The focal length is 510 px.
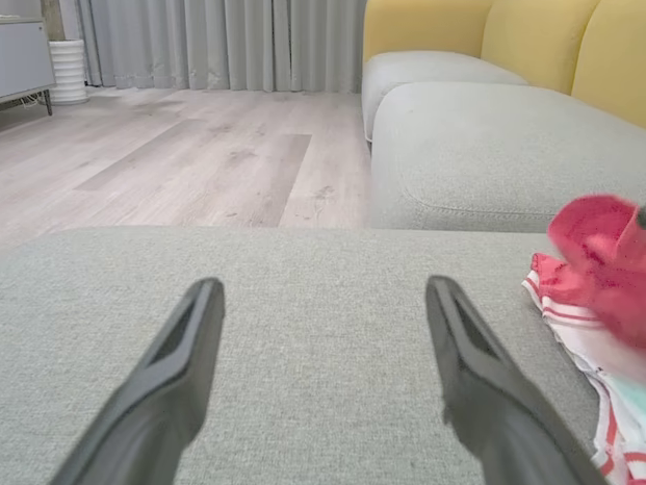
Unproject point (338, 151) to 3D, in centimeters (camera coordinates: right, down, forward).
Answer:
(6.6, -38.5, 215.6)

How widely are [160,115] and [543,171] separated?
248.5 centimetres

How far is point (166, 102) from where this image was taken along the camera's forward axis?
3168 millimetres

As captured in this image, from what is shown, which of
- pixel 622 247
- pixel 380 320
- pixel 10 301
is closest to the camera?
pixel 622 247

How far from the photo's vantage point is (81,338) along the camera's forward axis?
0.996ft

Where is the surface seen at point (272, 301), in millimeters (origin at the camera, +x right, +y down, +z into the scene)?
(-34, 39, 338)

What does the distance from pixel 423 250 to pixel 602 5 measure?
1390 mm

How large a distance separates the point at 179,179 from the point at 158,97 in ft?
5.914

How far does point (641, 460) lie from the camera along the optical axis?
0.197 m

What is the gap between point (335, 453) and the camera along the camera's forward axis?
22.4 centimetres

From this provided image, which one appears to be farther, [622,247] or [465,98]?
[465,98]

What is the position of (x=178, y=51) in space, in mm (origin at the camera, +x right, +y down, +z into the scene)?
(-1022, -1353, 3599)

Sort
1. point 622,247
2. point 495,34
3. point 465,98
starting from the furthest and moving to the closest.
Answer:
point 495,34 > point 465,98 > point 622,247

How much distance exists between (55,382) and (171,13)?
3.751 metres

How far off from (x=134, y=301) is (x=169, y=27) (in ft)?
12.063

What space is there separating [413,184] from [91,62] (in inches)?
143.85

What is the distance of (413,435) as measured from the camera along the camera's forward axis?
0.232 metres

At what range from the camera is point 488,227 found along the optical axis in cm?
63.1

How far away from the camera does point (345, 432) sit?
234 mm

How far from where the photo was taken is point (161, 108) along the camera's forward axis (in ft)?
9.732

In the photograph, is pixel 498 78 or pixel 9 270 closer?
pixel 9 270

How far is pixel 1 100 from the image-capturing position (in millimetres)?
2330

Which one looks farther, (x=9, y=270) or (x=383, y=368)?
(x=9, y=270)
